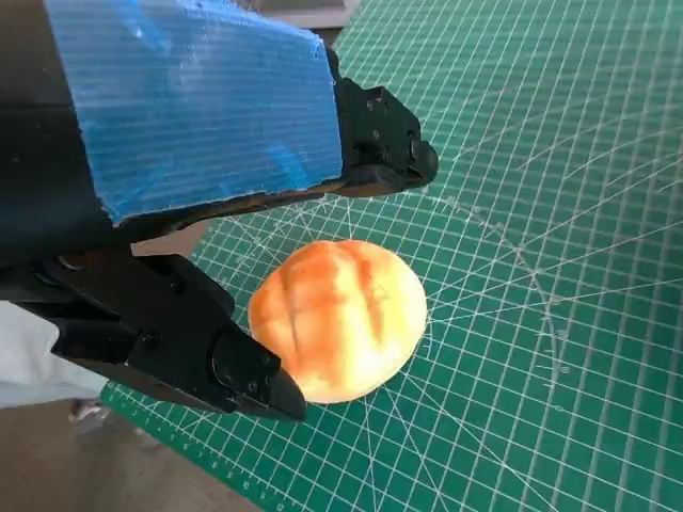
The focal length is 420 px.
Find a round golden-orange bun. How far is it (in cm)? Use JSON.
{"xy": [340, 318], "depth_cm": 16.3}
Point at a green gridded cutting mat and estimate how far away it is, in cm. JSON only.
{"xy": [556, 160], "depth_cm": 22.3}
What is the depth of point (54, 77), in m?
0.048
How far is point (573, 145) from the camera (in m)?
0.225
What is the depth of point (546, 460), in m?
0.159
